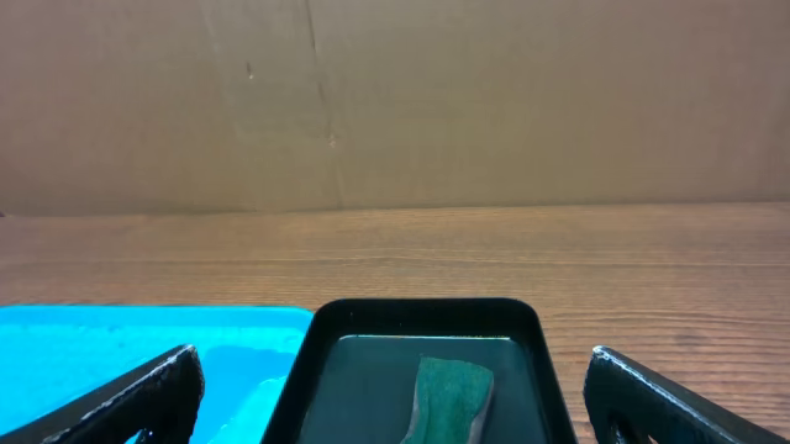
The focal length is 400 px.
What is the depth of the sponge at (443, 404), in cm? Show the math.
Actual span ≈ 4.8 cm
Edge pixels: (414, 398), (485, 414)
Apparent span = sqrt((485 - 414)^2 + (414 - 398)^2) = 73 px
Distance from the camera = focal length * actual span / apparent span = 400 * 4.8 / 73 = 26.3 cm
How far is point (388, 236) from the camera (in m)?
0.56
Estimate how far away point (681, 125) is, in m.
0.53
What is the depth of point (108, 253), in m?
0.58
